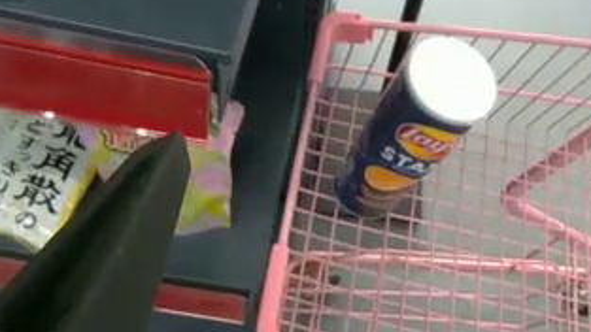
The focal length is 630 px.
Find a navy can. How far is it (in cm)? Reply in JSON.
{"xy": [439, 99], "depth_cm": 43.4}
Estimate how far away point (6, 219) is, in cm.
63.2
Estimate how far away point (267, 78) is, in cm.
75.4
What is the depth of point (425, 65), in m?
0.44
